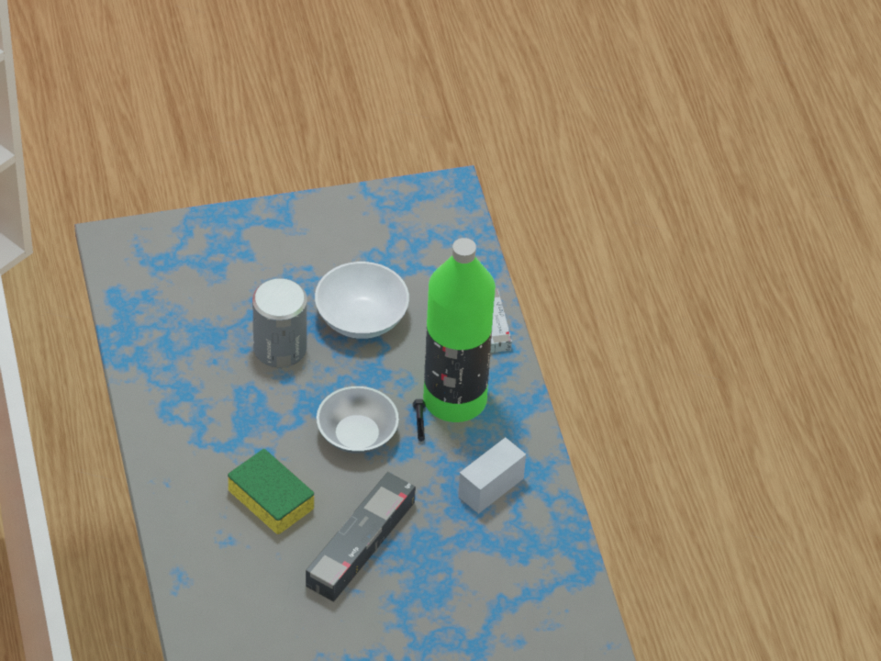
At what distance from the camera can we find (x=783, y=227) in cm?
536.9

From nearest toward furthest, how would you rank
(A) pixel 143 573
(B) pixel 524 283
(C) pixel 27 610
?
(C) pixel 27 610 → (A) pixel 143 573 → (B) pixel 524 283

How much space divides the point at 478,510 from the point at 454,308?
282 millimetres

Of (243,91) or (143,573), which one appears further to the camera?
(243,91)

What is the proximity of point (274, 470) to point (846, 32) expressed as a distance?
2.086 m

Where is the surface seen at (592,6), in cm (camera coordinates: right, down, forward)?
(28.7, -61.1, 571.4)

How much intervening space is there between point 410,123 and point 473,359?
60.46 inches

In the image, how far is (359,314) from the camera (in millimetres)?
4235

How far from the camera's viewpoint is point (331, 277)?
4234 mm

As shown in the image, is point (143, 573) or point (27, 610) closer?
point (27, 610)

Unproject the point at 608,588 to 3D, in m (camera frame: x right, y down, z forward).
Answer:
(0.220, 0.337, 3.954)

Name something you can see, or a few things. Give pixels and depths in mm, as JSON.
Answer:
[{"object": "block", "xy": [492, 475], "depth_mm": 4000}, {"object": "bowl", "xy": [357, 419], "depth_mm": 4115}]

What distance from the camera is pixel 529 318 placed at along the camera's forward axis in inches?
205.21

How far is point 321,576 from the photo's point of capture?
12.810 feet

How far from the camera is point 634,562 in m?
4.887

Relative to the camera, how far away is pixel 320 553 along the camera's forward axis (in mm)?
3928

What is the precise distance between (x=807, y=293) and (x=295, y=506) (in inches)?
61.65

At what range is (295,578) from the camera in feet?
12.946
